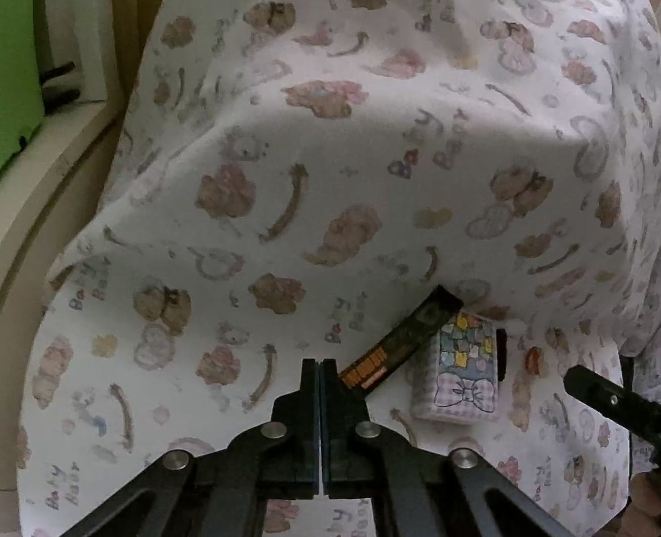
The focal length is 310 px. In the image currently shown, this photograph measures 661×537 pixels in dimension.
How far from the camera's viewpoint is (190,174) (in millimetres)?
114

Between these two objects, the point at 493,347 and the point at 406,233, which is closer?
the point at 406,233

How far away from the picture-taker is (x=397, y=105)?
0.347 feet

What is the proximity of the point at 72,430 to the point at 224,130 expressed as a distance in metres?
0.18

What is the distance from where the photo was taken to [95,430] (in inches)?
4.75

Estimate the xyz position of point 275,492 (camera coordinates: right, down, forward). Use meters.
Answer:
(-0.012, 0.052, 0.058)

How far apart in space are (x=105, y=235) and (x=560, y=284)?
0.945ft

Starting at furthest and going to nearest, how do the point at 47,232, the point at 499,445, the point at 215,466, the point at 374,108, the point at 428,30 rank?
the point at 47,232 → the point at 499,445 → the point at 428,30 → the point at 374,108 → the point at 215,466

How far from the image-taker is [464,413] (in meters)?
0.15

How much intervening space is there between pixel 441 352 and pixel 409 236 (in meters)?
0.07

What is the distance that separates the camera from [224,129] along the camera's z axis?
0.11 meters

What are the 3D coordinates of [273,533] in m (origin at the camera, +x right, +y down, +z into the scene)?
(-0.028, 0.140, 0.120)

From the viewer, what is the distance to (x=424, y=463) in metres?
0.06

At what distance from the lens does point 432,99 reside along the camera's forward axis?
0.11 meters

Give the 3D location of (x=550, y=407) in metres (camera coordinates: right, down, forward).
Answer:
(0.193, 0.116, 0.201)

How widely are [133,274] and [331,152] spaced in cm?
13.9

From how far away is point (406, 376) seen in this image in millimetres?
189

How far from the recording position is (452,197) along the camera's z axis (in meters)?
0.13

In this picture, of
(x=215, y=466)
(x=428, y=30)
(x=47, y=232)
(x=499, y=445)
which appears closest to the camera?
(x=215, y=466)

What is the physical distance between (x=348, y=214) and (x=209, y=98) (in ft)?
0.38

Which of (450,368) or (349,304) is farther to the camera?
(349,304)

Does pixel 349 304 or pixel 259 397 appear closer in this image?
pixel 259 397

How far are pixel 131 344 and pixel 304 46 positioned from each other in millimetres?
205
